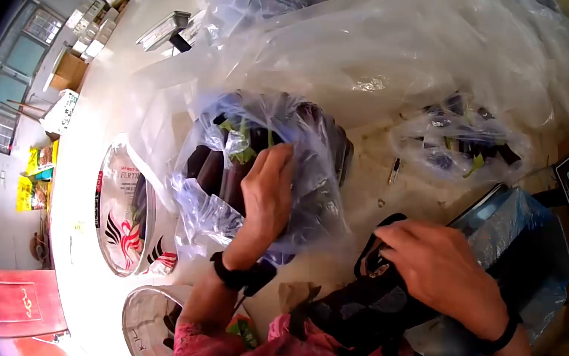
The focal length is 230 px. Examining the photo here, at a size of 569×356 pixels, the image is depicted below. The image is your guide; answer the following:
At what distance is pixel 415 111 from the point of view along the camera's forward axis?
652mm

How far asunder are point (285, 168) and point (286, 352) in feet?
0.90

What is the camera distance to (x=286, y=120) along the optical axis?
1.311 ft

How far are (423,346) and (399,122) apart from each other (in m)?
0.77

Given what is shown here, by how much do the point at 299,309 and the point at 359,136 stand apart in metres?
0.56

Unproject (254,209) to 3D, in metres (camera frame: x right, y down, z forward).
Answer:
(-0.039, 0.040, 0.296)

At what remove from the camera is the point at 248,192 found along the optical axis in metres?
0.30

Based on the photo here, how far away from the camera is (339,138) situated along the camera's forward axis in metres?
0.52

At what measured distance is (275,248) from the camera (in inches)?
16.71

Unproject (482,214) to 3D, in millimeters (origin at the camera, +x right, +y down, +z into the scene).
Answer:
(566, 94, 473)

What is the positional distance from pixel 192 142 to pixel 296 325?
46.8 centimetres

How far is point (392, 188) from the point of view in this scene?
0.67 metres

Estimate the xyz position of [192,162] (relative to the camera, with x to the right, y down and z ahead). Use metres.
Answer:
(-0.219, -0.038, 0.516)

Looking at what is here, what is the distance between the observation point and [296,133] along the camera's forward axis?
0.39m

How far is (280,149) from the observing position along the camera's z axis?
0.30m

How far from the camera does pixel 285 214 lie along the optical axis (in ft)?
1.03
